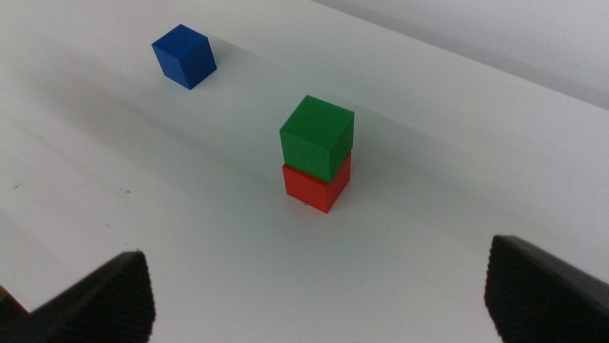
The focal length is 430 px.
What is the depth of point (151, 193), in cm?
46.4
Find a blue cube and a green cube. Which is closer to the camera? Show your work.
Blue cube: at (183, 49), depth: about 52.7 cm
Green cube: at (316, 132), depth: about 37.3 cm
Comparison: 37.3 < 52.7
Answer: green cube
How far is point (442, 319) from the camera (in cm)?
37.5
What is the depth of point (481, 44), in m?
0.617
